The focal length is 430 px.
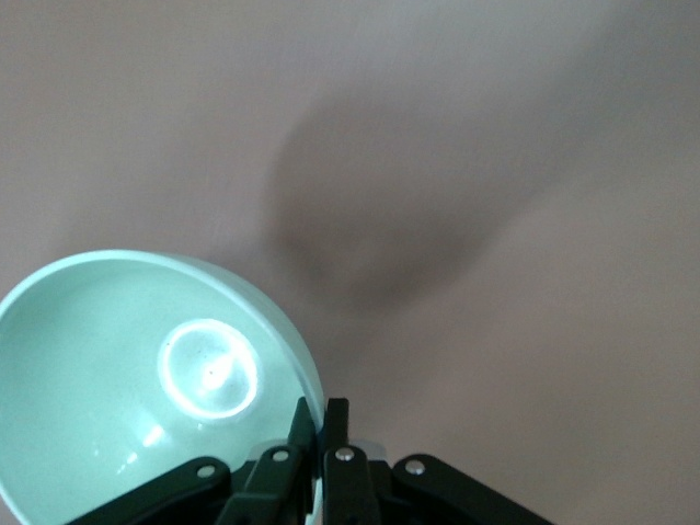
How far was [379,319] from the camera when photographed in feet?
0.967

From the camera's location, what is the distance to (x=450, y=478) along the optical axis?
0.104 meters

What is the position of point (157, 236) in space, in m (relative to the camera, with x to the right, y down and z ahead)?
(-0.131, -0.018, 0.289)

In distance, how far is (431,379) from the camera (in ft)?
1.009

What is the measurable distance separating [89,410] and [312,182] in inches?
6.62

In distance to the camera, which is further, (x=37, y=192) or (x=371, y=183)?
(x=37, y=192)

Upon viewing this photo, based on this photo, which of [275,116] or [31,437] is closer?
[31,437]

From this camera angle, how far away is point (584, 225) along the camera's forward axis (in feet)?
0.853

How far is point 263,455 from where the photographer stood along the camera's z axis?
4.62 inches

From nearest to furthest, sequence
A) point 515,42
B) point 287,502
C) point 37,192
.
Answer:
point 287,502
point 515,42
point 37,192

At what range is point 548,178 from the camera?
253mm

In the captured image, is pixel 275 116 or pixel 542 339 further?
pixel 542 339

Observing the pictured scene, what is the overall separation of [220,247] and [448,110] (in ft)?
0.557

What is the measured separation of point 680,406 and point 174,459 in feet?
1.085

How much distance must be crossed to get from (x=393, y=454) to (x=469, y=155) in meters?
0.230

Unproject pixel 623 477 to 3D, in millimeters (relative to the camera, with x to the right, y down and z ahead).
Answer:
(210, 165, 320)

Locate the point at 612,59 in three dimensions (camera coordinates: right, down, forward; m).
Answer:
(0.143, -0.111, 0.228)

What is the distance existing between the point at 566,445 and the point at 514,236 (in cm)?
17.3

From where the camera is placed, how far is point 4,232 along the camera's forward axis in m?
0.299

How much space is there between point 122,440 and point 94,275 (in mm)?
78

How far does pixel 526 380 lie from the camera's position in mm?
301

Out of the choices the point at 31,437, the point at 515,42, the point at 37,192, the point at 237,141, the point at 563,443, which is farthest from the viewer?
the point at 563,443

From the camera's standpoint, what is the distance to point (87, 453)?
178 millimetres
